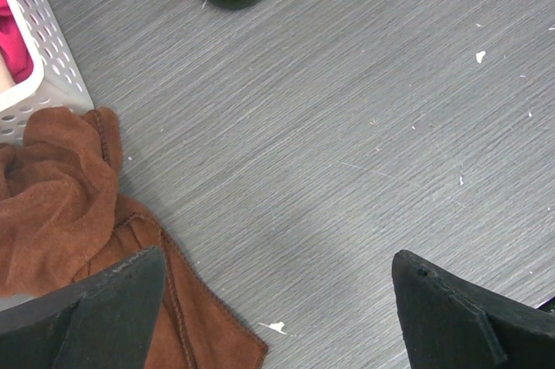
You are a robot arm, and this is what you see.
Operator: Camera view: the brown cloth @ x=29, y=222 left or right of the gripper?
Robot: Hmm, left.
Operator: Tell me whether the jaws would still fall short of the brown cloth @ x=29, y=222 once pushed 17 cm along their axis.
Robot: no
